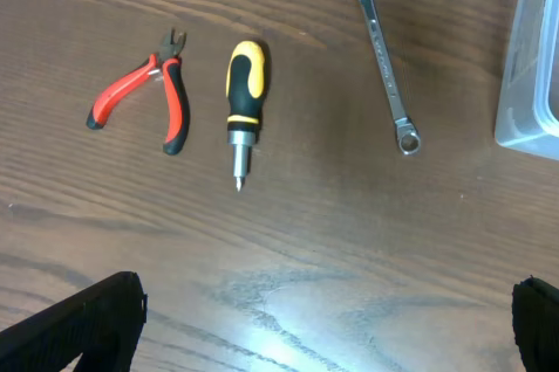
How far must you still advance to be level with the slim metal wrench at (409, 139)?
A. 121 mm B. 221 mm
B
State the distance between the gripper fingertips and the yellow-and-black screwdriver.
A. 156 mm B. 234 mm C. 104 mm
B
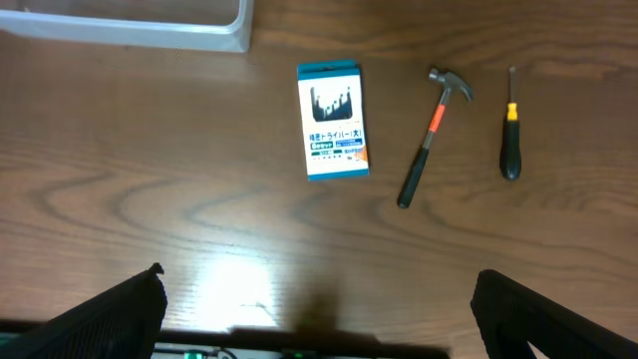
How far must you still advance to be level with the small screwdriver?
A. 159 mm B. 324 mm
B
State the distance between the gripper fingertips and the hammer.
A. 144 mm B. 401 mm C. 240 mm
B
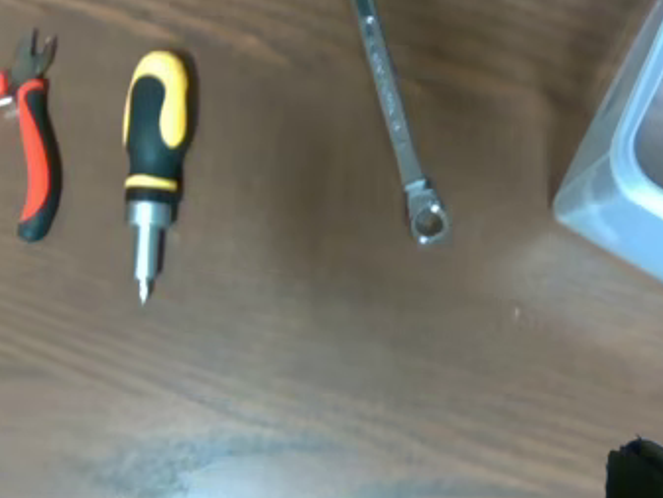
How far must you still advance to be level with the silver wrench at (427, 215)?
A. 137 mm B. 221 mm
B
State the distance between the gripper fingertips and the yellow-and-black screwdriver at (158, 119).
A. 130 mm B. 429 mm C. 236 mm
C
